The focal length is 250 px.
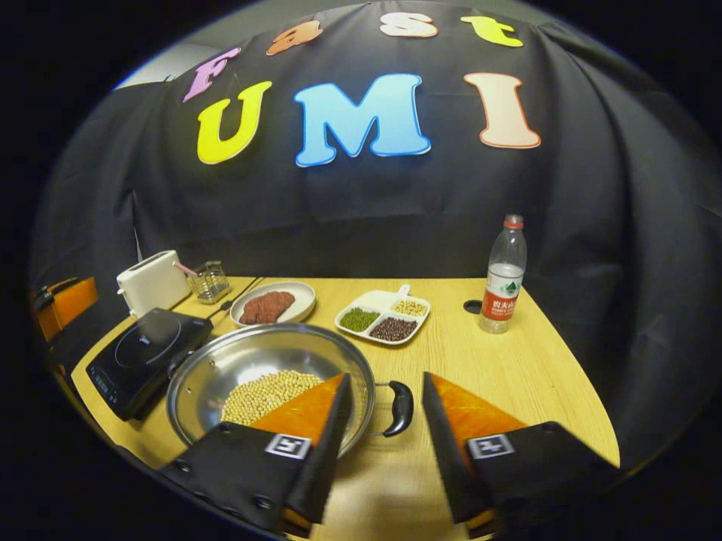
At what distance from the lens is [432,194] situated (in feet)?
1.831

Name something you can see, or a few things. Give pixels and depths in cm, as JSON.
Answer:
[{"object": "steel pot", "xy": [206, 376], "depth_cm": 27.3}, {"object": "worktop", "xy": [507, 376], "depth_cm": 27.4}]

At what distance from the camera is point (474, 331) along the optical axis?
0.394 meters

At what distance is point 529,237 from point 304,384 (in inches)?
25.52

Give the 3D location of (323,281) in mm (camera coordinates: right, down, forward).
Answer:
(-108, 35, 689)

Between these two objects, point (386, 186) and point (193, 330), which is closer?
point (193, 330)

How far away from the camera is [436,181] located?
542 millimetres

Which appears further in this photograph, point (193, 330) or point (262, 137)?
point (262, 137)

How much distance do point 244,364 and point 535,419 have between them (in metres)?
0.425

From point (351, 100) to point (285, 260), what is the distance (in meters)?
0.567

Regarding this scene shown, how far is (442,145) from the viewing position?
1.641ft

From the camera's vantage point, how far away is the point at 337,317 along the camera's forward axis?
1.530ft

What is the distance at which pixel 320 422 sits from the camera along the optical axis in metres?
0.085

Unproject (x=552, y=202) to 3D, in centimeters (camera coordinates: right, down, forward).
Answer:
(50.5, -21.6, 47.3)

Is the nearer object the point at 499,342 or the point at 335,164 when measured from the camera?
the point at 499,342

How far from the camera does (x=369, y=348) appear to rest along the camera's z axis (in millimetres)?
394

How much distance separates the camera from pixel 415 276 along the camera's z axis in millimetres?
651

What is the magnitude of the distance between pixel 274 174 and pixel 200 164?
1.188 feet
